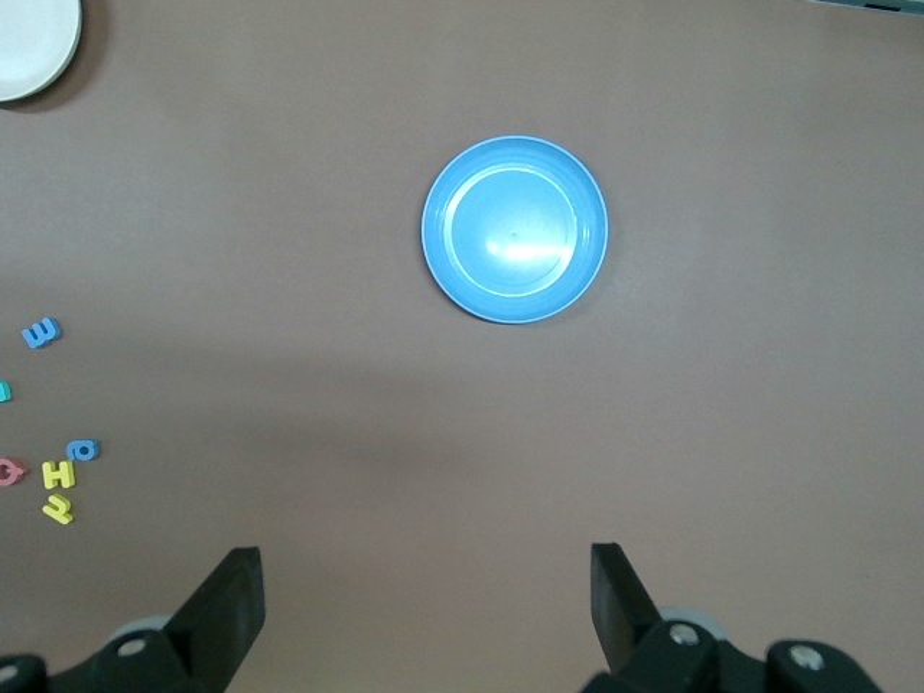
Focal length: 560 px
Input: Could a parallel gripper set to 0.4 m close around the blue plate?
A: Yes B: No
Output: A
